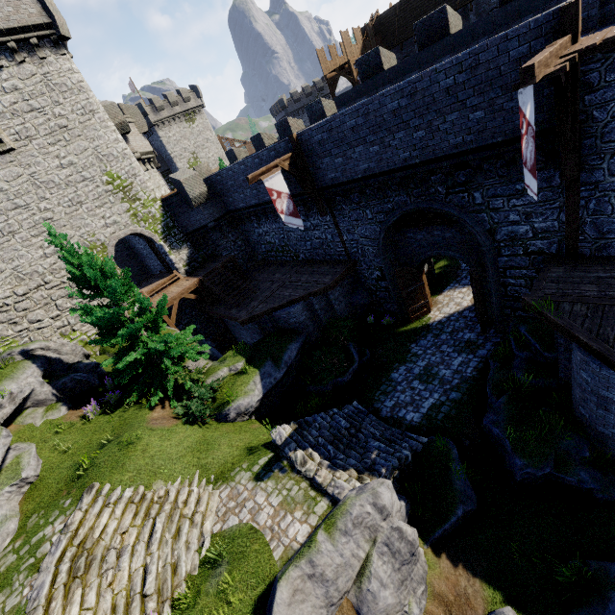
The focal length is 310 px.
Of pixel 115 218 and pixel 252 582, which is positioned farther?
pixel 115 218

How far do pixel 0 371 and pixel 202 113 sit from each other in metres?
54.3

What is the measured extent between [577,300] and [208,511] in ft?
41.6

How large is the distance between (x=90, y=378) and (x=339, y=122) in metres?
15.7

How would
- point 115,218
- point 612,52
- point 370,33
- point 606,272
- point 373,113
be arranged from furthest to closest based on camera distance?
point 370,33, point 115,218, point 373,113, point 606,272, point 612,52

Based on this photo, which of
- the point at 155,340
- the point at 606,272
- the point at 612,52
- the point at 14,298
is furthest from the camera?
the point at 14,298

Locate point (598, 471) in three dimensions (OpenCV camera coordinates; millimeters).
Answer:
(8020, 4521, 8484)

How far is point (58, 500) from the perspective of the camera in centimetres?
967

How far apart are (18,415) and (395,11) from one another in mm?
43029

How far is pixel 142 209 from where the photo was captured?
19641mm

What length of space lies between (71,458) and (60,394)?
145 inches

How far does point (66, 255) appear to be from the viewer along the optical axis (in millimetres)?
11289

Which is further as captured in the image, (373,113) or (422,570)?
(373,113)

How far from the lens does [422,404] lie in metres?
12.2

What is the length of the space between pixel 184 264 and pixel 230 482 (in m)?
15.7

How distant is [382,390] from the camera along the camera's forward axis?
44.5 ft

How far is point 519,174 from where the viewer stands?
33.0 feet

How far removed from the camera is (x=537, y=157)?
31.1ft

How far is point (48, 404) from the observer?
12781 mm

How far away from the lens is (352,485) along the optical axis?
8.53 m

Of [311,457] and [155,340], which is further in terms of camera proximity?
[155,340]

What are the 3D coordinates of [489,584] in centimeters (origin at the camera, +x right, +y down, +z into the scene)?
(443, 674, 748)

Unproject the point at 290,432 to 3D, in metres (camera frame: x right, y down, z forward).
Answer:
(-0.60, 4.49, 11.01)
